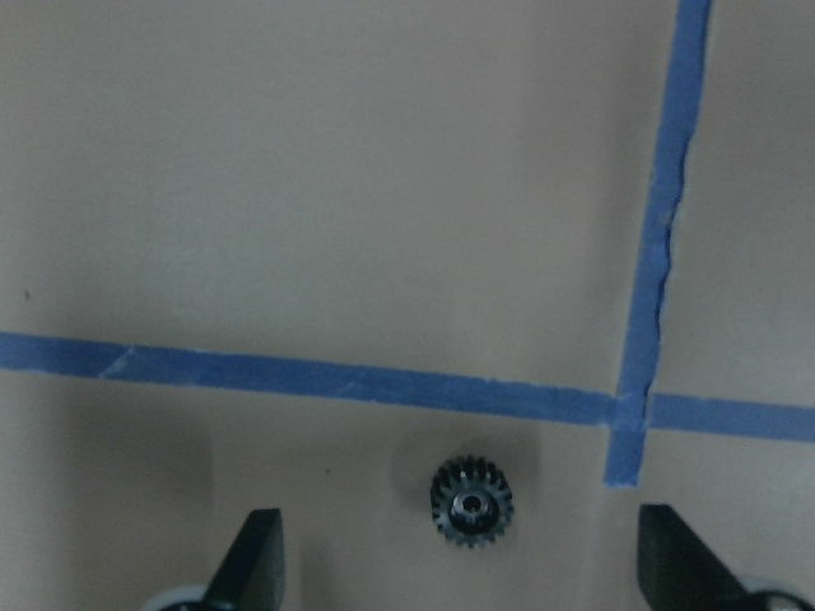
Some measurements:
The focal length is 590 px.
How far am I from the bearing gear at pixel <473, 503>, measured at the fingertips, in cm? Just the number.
0.6
